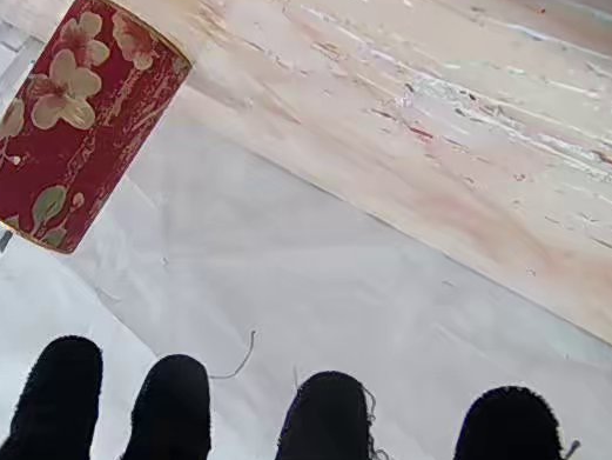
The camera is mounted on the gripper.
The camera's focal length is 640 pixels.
camera-nearest of the surface at (341,155) and the surface at (212,265) ... The surface at (341,155)
camera depth of the surface at (578,262) ... 393 mm
the surface at (486,80) vs the surface at (351,179) farther ... The surface at (351,179)
farther target (the surface at (140,186), the surface at (586,432)) ... The surface at (140,186)
